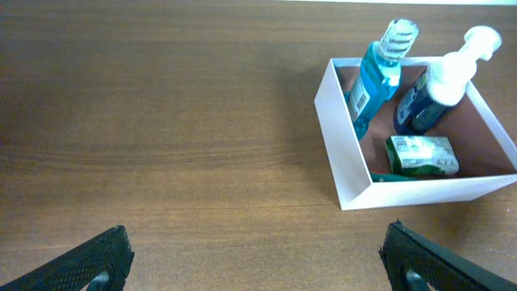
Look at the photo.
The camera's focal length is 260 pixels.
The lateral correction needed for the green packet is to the right.
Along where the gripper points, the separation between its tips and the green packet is 257 millimetres.
